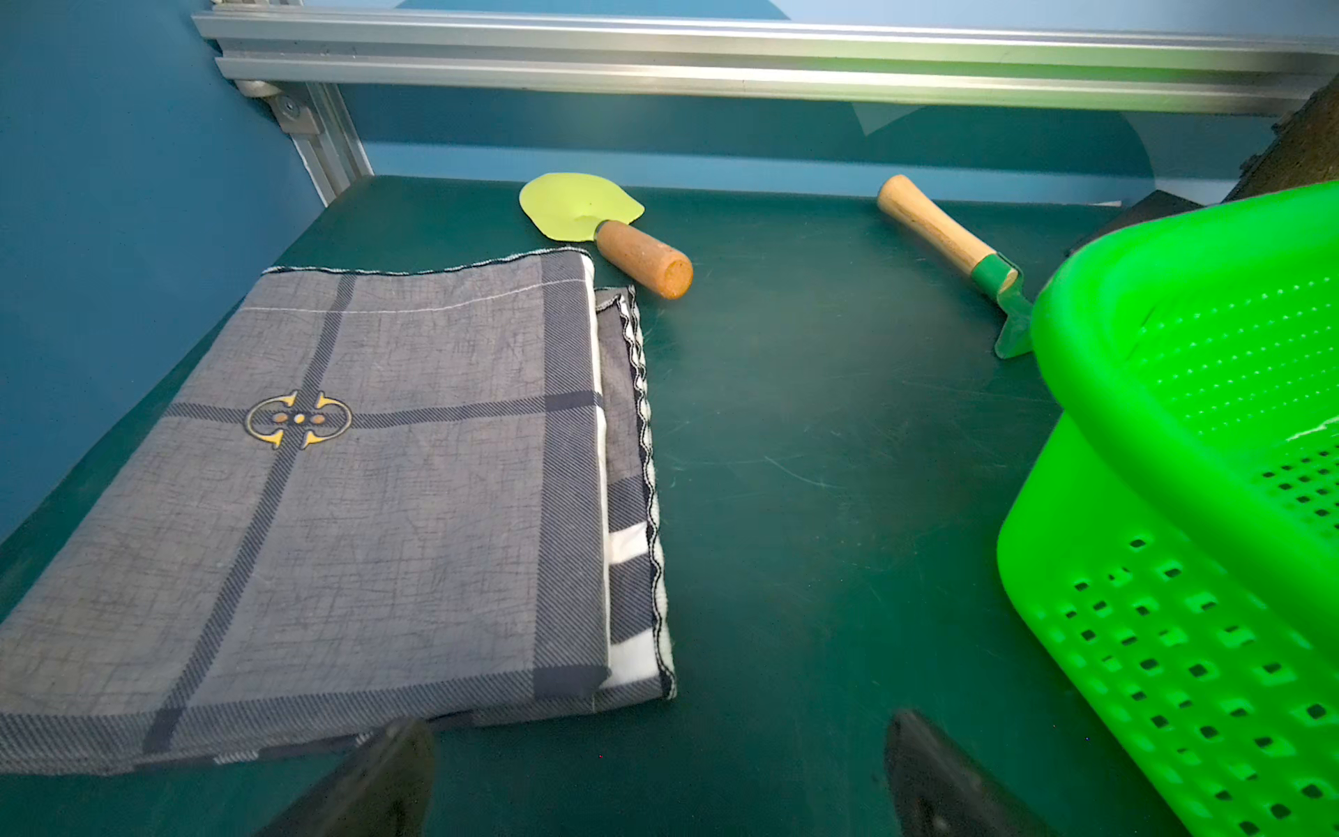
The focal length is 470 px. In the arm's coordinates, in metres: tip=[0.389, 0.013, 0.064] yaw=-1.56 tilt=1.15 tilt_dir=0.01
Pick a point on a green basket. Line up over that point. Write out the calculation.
Green basket: at (1188, 626)
Going straight down, the gripper lands at: (663, 742)
Offset right in the picture ≈ 0.117 m
Offset up in the picture ≈ 0.012 m
Picture right, in the arm's axes = (cos(yaw), sin(yaw)) = (cos(-1.56), sin(-1.56)) = (0.011, -1.000)
Picture up, in the arm's axes = (-sin(yaw), cos(yaw)) = (1.000, 0.011)
Move = offset right × picture right + offset up × picture up = 0.117 × (0.011, -1.000) + 0.012 × (1.000, 0.011) = (0.013, -0.117) m
New position = tip + move = (0.389, 0.013) + (0.013, -0.117) = (0.402, -0.104) m
Length of the move = √(0.013² + (-0.117)²) = 0.118 m
Lined up before the move (within 0.02 m)? 0.118 ≥ 0.02, so no
